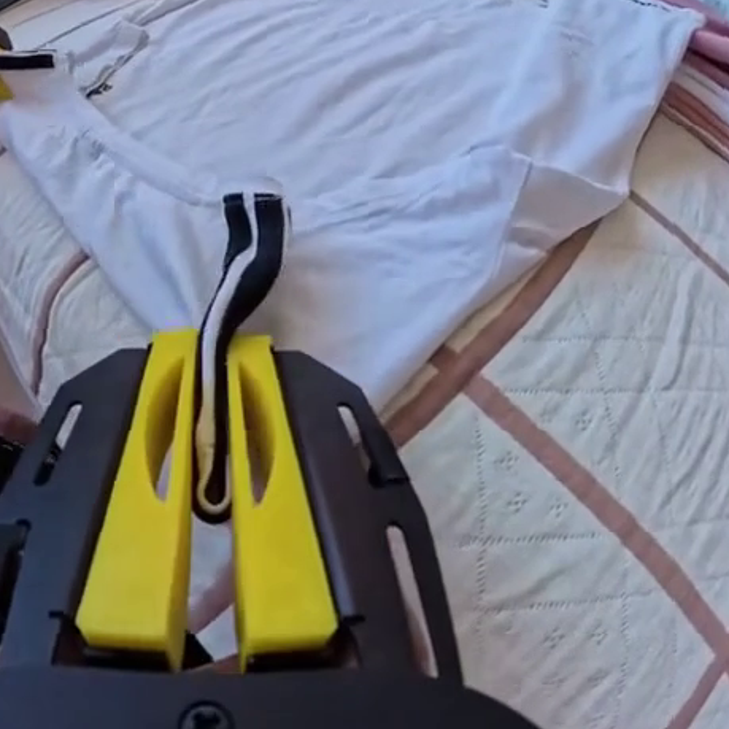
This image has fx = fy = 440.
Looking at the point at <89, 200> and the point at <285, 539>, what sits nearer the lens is the point at <285, 539>.
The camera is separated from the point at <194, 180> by 23 cm.
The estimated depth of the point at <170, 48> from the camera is 32 cm.
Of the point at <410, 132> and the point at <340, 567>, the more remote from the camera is the point at <410, 132>.
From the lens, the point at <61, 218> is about 22 cm away.
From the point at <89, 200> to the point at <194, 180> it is 7 cm.
